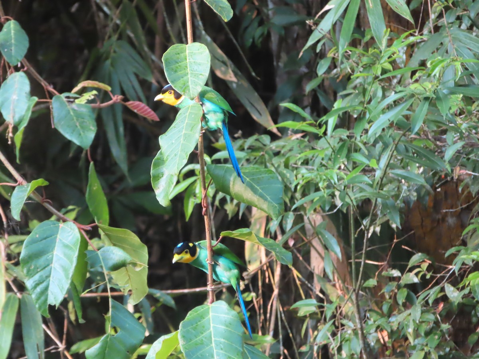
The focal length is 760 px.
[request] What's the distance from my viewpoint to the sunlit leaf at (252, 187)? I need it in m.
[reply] Roughly 1.34 metres.
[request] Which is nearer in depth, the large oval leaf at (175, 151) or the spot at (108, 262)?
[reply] Going with the large oval leaf at (175, 151).
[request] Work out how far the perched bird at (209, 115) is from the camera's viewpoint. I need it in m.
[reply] 1.43 metres or so.
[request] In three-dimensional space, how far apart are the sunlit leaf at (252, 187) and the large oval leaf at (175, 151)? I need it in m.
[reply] ~0.22 metres
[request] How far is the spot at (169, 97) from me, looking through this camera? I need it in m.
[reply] 1.65 metres or so.
